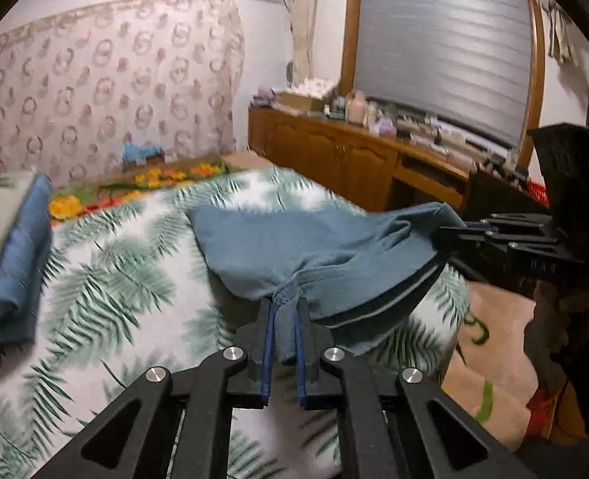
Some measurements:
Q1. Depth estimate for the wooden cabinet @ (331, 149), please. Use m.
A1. Approximately 1.61 metres.

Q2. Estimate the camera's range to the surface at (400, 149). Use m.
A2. Roughly 1.23 metres from the viewpoint.

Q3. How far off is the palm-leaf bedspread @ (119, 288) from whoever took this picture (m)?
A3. It's about 0.23 metres away.

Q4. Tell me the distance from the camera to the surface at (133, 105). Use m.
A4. About 1.48 metres.

